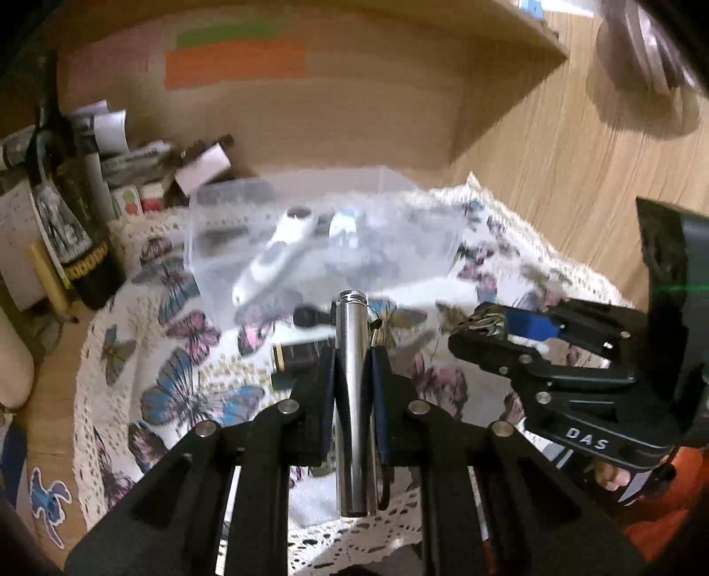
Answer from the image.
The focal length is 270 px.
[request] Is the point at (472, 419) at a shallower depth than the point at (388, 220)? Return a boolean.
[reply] True
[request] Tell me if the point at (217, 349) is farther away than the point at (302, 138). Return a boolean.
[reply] False
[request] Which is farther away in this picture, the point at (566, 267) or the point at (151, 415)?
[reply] point at (566, 267)
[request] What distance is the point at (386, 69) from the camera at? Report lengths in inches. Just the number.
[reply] 13.4
